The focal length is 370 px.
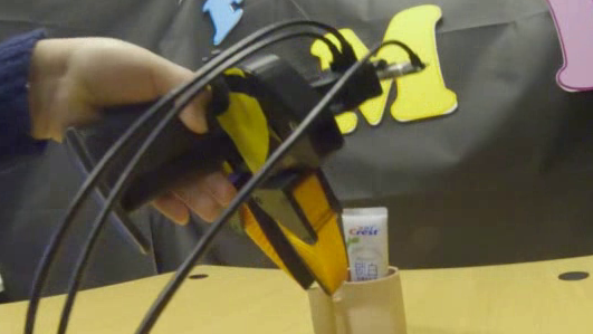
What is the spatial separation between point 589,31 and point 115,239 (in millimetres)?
1495

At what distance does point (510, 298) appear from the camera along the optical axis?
1.361ft

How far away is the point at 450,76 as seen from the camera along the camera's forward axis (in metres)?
0.669

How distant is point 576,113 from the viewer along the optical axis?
50.1 centimetres

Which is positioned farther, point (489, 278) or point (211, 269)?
point (211, 269)

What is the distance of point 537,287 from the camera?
1.405ft

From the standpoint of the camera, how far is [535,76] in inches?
21.41

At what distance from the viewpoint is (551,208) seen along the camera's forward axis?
550 mm

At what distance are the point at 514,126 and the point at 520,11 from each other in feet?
0.948

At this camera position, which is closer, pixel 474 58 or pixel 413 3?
pixel 474 58

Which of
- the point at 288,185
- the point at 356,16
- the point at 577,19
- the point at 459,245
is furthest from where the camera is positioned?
the point at 356,16

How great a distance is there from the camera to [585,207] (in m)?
0.507

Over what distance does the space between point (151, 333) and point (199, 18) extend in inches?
51.02

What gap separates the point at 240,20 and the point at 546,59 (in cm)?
98.7

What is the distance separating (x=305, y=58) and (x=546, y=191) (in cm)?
71.2

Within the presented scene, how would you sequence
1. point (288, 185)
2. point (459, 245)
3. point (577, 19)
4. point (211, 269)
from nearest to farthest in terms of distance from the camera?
point (288, 185)
point (577, 19)
point (459, 245)
point (211, 269)

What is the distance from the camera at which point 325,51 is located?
897 mm

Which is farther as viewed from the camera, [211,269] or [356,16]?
[211,269]

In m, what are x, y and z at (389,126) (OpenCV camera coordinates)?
(0.199, -0.101, 0.762)

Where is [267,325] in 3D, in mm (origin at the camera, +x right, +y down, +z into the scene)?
(-58, 261, 489)

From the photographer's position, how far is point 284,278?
824 mm

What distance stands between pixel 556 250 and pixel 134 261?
131.0 centimetres

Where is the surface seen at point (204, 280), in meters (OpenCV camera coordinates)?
(-0.259, 0.324, 0.884)
